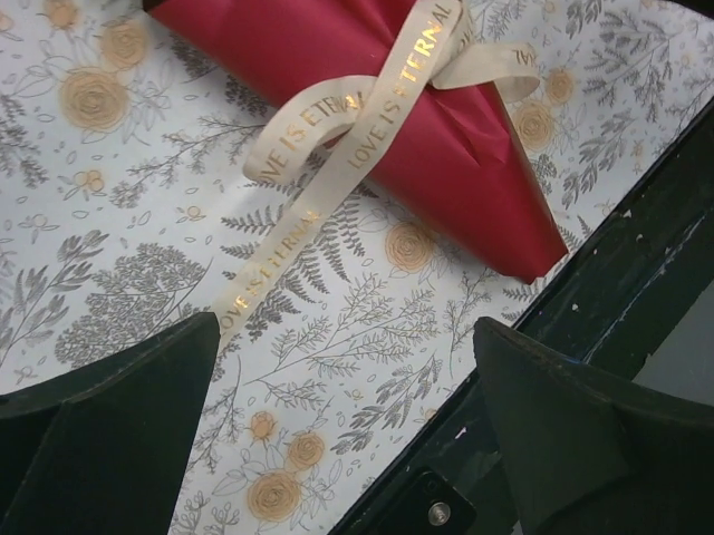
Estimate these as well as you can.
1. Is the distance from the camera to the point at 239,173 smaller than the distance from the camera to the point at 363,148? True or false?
False.
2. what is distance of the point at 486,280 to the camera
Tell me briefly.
Maybe 35.6 cm.
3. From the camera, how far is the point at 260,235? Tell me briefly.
Close to 30.9 cm.
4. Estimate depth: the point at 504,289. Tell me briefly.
It's 36.1 cm away.
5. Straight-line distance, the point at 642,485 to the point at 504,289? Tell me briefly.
30.8 cm or so.
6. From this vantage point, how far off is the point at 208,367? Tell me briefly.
Looks like 14.1 cm.
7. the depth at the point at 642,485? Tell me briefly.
Looks like 6.5 cm.
